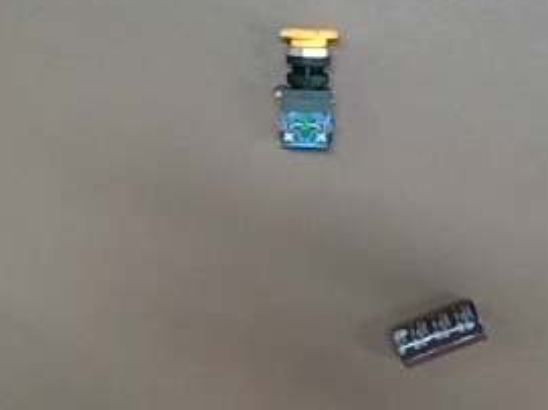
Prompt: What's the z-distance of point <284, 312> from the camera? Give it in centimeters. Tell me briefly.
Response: The distance between the lens and point <284, 312> is 57.3 centimeters.

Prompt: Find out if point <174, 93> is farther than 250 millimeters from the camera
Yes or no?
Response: Yes.

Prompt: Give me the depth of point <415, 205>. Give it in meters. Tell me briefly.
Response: Along the camera's viewing axis, point <415, 205> is 0.548 meters out.

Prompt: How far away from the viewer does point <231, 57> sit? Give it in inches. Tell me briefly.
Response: Point <231, 57> is at a depth of 21.5 inches.

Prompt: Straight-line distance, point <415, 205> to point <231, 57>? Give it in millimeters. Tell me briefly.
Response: The real-world distance between point <415, 205> and point <231, 57> is approximately 164 millimeters.

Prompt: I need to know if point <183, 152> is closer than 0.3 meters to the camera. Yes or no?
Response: No.

